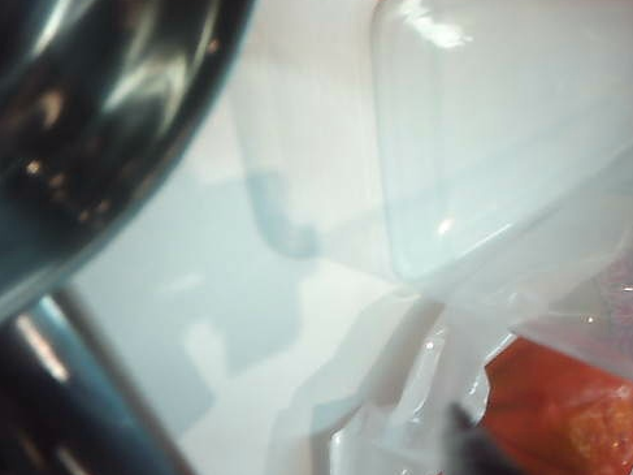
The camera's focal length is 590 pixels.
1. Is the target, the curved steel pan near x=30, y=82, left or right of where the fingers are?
left
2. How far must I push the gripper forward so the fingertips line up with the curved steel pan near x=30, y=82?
around 7 cm
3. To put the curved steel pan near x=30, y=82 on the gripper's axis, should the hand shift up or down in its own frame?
up
